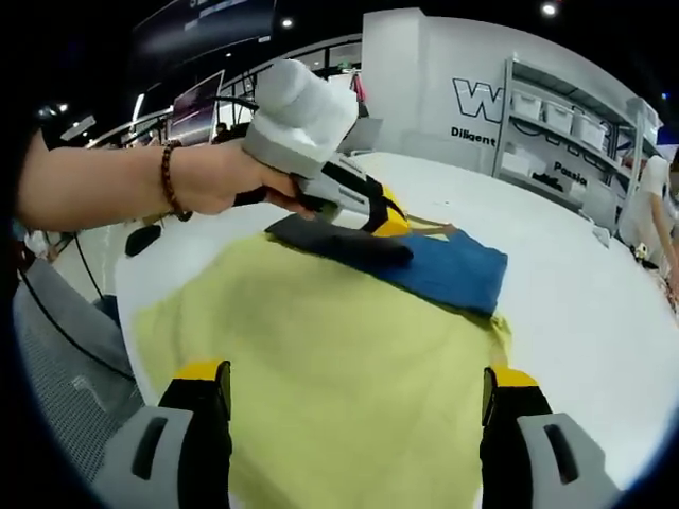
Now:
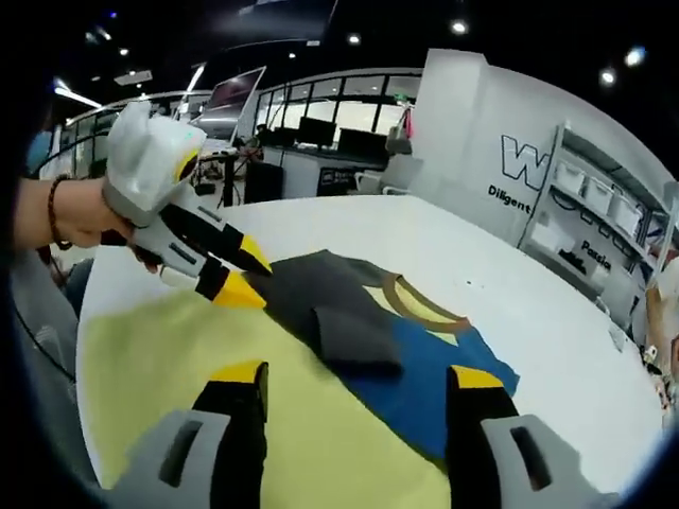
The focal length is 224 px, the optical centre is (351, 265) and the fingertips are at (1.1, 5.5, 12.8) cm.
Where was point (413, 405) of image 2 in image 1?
[429, 279]
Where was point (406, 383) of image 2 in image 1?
[418, 267]
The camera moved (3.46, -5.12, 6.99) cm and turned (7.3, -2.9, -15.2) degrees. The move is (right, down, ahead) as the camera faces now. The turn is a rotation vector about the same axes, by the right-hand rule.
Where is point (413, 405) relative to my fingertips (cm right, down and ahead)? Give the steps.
Match in image 1: (429, 279)
Lens distortion: too large to triangulate
Estimated depth ~ 15.9 cm
Right of the camera ~ 5.2 cm
Down from the camera ~ 12.0 cm
Offset = (right, down, depth) - fingertips = (5.2, 12.0, 15.9) - (1.1, 5.5, 12.8) = (4.1, 6.5, 3.1) cm
Is that point where the fingertips would close? no
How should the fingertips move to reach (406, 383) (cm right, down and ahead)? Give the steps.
Match in image 1: (418, 267)
Lens distortion: too large to triangulate
Estimated depth ~ 17.9 cm
Right of the camera ~ 5.0 cm
Down from the camera ~ 10.7 cm
Offset = (right, down, depth) - fingertips = (5.0, 10.7, 17.9) - (1.1, 5.5, 12.8) = (3.9, 5.2, 5.1) cm
Is that point where the fingertips would close? no
